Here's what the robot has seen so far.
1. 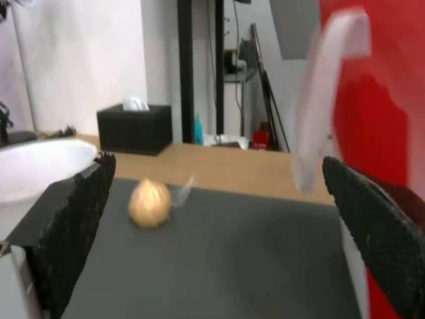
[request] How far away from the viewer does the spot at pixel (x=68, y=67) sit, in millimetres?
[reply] 899 mm
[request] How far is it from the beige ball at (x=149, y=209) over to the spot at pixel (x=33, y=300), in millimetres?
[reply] 372 mm
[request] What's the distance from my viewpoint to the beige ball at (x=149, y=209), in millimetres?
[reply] 432 mm
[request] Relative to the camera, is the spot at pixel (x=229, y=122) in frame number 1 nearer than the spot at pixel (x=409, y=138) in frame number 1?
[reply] No
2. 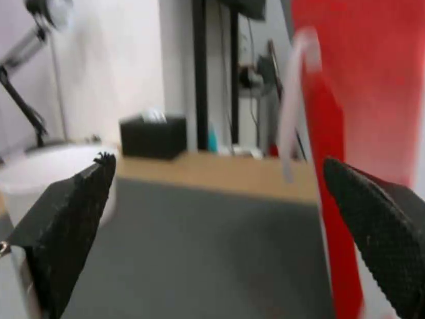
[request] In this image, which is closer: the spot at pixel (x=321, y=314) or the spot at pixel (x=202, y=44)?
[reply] The spot at pixel (x=321, y=314)
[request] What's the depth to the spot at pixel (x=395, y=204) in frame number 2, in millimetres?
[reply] 86 mm
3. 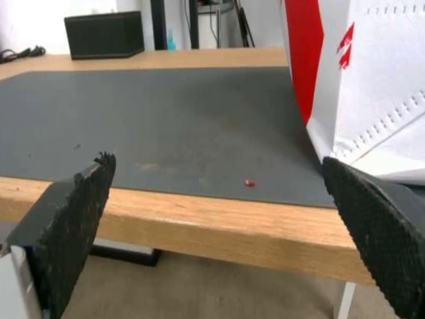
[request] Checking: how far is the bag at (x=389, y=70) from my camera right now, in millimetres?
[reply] 198 mm
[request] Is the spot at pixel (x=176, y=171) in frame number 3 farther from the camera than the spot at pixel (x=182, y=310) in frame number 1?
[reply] No
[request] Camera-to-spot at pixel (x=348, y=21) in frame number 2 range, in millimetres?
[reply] 209 mm
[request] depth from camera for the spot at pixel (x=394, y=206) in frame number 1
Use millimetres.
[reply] 87 mm
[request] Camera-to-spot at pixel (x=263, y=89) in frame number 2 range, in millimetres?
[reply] 2215 mm
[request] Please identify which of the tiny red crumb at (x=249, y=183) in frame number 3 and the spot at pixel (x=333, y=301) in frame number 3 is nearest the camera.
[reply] The tiny red crumb at (x=249, y=183) in frame number 3
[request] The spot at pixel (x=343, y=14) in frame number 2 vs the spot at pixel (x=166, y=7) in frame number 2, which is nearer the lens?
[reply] The spot at pixel (x=343, y=14) in frame number 2
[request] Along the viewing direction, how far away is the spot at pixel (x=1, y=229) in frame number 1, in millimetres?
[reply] 338 mm
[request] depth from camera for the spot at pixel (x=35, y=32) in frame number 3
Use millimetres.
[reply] 916 mm
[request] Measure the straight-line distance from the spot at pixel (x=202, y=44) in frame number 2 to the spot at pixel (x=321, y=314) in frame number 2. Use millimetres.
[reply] 814 mm
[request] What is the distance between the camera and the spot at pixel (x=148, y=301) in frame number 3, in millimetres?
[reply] 1092 mm
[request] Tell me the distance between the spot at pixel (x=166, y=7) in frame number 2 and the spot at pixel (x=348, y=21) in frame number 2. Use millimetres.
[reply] 819 mm
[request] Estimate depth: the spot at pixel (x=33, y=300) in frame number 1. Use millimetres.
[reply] 66 mm
